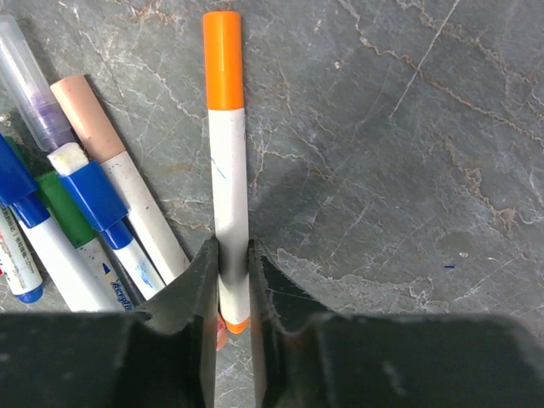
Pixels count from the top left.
In this picture, how far from the camera is the spot at column 290, row 316? No need to be exact.
Answer:
8 cm.
Tell me how far into the scene the spot at column 267, row 21 sits, measured from the camera. No need to be exact.
Answer:
12 cm.
From the camera's point of view, is the spot at column 11, row 285 or the spot at column 259, row 288 farther away?
Answer:
The spot at column 11, row 285.
Estimate how far from the lens the spot at column 9, row 229 is. No need to be exact.
Answer:
13 cm.
What distance separates the spot at column 476, row 19 from the camera? No need to be exact.
Answer:
13 cm.
Checking: how far is the spot at column 9, row 229 from the spot at column 267, row 21? No need to be exact.
Answer:
12 cm.
What depth does the camera see the spot at column 58, row 263 at? No need to be exact.
Answer:
13 cm.
The spot at column 290, row 316 to the spot at column 476, row 19, how far? No need to be exact.
Answer:
12 cm.
